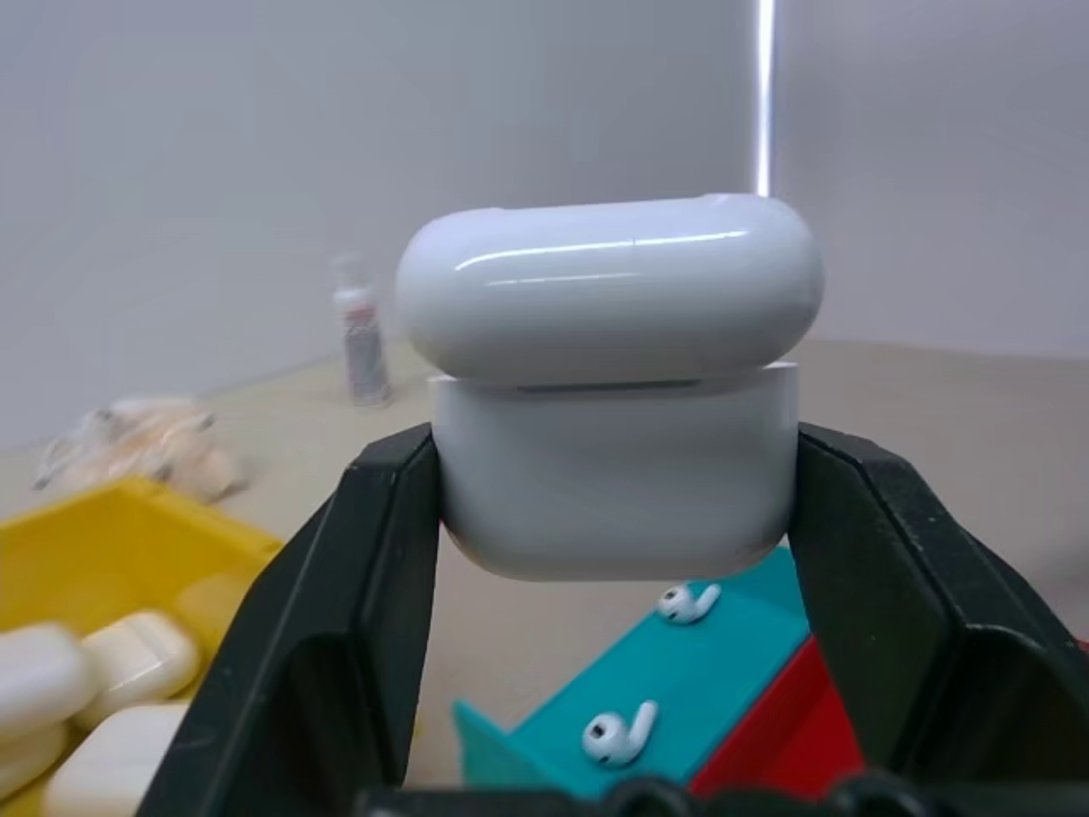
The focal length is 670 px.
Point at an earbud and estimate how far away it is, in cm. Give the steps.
Pixel: (610, 744)
Endpoints: (584, 747), (650, 729)
Size in the image = √((650 - 584)² + (747 - 729)²) = 68 px
Physical size ≈ 2.3 cm
Distance = focal length × physical size / size in the image = 670 × 2.3 / 68 = 22.7 cm
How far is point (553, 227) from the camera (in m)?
0.075
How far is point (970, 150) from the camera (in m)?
0.848
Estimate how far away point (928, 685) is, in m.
0.062
